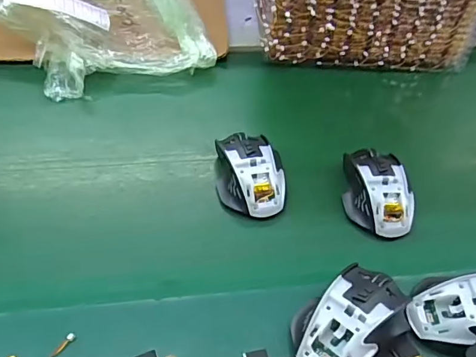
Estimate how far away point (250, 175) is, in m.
0.48
